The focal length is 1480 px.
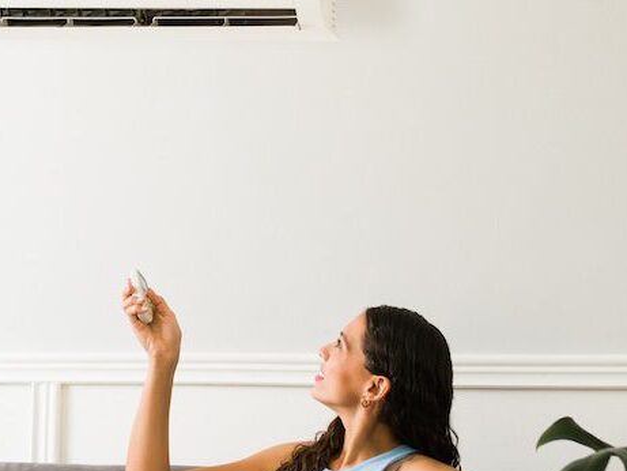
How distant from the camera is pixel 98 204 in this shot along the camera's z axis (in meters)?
3.18

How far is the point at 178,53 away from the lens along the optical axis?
320cm

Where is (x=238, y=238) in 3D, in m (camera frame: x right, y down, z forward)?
(-0.16, 0.01, 3.13)

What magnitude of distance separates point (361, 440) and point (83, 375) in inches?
33.4

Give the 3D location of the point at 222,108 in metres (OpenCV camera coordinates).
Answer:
(-0.20, -0.27, 3.17)

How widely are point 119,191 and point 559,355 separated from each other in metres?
0.98

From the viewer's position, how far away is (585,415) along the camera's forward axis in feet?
9.69

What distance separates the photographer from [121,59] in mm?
3208

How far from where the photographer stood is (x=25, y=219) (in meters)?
3.19

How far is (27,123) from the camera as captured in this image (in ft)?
10.6

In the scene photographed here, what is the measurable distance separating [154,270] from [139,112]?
345mm

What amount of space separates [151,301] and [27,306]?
64 centimetres

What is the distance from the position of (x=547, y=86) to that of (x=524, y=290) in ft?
1.37

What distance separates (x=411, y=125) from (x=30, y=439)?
1042 millimetres

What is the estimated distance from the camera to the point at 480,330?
3.02 m

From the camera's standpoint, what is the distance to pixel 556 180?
120 inches

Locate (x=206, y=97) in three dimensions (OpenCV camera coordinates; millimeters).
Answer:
(-231, -295, 3181)

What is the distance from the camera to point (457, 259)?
120 inches
